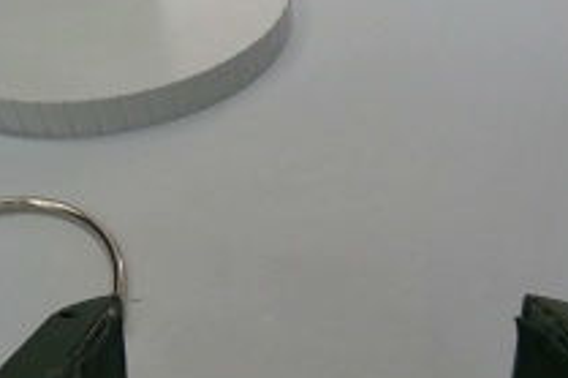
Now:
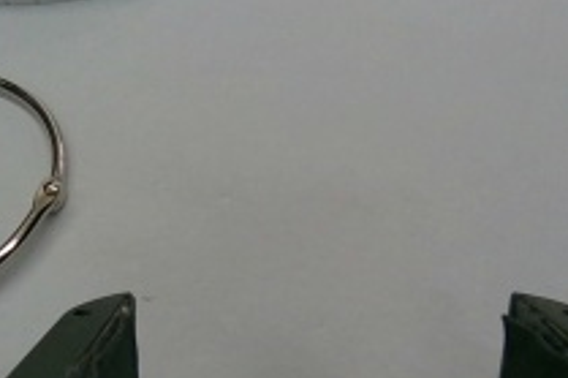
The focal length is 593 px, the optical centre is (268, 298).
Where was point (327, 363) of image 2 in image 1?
out of view
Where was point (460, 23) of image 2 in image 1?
[484, 131]
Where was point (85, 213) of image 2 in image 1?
[142, 327]
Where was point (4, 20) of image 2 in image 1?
[71, 150]
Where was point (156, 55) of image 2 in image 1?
[204, 177]
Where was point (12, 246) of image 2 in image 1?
hidden
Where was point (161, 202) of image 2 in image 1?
[210, 315]
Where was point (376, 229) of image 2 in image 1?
[410, 336]
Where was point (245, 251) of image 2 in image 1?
[288, 360]
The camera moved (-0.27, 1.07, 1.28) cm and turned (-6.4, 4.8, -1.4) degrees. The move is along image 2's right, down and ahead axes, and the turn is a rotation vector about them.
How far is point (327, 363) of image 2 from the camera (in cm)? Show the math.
In image 1: out of view, so can't triangulate
Depth ≈ 13.6 cm
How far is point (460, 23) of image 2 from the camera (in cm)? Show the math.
In image 1: (484, 131)
Lens distortion: small
With the camera's turn undone = (484, 131) rotated by (6.4, -4.8, 1.4) degrees = (441, 67)
Parallax in y = 67 - 23 = 44 px
Pixels from centre = 67 - 298 = -231 px
Depth = (focal length · move down - pixels from centre · move ahead) / parallax = (593 · 1.07 - (-231) · 1.28) / 44 = (634.51 - (-295.68)) / 44 = 930.19 / 44 = 21.1 cm
